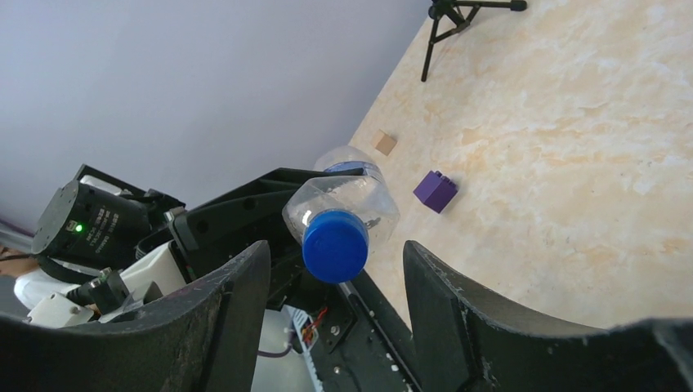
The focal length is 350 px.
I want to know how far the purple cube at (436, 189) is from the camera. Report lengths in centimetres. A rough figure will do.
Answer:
44
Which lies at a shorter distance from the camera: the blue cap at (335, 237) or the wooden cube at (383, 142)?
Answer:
blue cap
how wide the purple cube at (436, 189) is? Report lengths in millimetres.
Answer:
44
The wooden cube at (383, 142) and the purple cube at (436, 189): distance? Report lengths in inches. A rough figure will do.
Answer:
8
